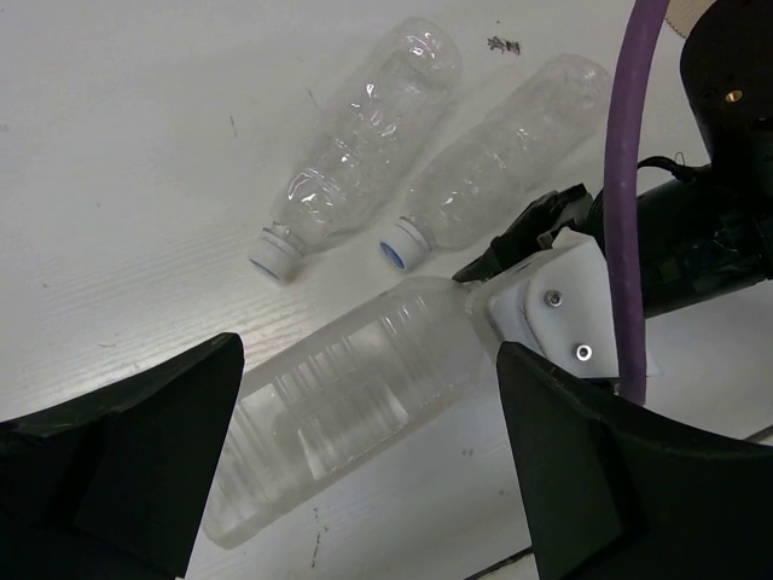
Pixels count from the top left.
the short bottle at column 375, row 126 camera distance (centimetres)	37.1
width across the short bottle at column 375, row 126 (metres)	0.074
